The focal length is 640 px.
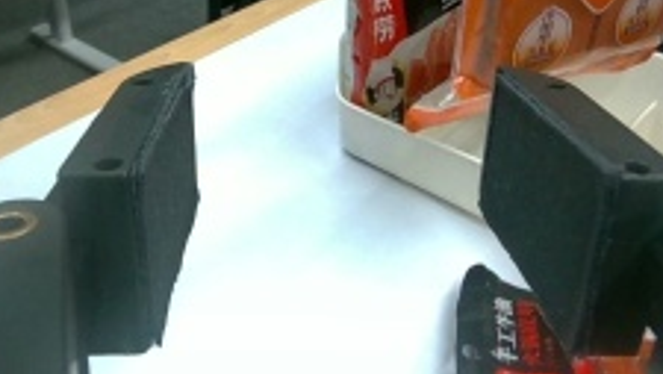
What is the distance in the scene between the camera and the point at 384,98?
44.3 cm

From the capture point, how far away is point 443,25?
450 millimetres

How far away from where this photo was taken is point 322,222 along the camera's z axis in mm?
422

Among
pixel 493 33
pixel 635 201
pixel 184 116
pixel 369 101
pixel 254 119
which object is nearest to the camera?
pixel 635 201

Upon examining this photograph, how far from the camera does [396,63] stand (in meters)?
0.44

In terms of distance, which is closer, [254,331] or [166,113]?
[166,113]

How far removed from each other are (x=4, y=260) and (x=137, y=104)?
3.6 cm

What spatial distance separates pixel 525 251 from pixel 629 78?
40.0 centimetres

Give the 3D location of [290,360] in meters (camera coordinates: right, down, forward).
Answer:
(-0.022, 0.090, 0.338)

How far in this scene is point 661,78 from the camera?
0.44m

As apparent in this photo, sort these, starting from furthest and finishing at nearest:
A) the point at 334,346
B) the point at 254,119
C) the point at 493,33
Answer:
the point at 254,119 > the point at 334,346 > the point at 493,33

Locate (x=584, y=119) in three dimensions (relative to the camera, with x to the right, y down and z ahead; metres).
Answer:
(0.036, -0.010, 0.094)

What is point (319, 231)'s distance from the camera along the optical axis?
1.362 feet

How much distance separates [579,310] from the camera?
88 millimetres

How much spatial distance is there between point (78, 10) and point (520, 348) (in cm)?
214.5

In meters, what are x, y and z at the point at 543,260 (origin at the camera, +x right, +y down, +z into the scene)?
(0.031, 0.011, 0.096)

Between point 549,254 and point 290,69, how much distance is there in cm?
50.4

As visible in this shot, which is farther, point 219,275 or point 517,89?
point 219,275

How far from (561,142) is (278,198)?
35.5cm

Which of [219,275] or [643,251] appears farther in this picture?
[219,275]

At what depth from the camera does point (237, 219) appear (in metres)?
0.42

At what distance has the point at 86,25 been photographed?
6.684 feet

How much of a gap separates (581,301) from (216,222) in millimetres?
346
